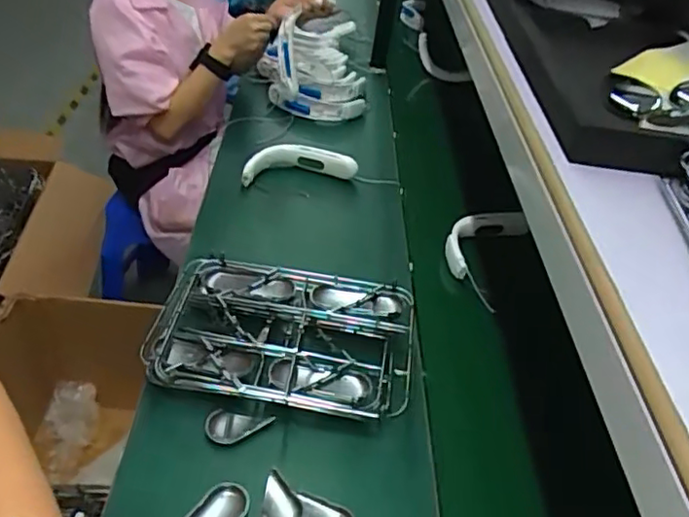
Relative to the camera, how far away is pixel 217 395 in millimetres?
812

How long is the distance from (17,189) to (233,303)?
3.734 ft

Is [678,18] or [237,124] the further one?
[237,124]

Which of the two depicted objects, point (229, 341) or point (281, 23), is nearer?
point (229, 341)

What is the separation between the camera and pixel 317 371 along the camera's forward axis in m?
0.845

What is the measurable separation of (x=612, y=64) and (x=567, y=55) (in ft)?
0.202

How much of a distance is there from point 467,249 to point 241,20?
64.6 cm

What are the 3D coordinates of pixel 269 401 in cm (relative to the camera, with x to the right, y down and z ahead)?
(-9.9, 18.9, 80.9)

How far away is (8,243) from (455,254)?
4.048ft

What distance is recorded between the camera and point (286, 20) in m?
1.282

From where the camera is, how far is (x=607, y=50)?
0.696m

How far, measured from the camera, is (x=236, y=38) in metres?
1.235

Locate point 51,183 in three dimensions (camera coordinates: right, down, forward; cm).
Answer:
(-81.4, -20.9, 170.6)

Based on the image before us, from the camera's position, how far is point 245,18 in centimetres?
124.0

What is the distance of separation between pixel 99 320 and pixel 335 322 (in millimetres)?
802

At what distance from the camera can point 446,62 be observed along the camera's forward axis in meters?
1.732

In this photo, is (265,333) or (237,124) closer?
(265,333)

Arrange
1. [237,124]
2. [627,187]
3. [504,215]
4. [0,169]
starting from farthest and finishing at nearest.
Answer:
[0,169], [237,124], [504,215], [627,187]

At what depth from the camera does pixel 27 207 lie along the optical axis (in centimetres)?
169.5

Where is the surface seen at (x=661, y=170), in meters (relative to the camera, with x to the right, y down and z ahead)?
(0.265, -0.074, 0.515)

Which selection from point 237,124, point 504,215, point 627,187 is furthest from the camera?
point 237,124

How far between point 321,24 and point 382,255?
3.069 feet

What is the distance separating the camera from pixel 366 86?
5.366ft
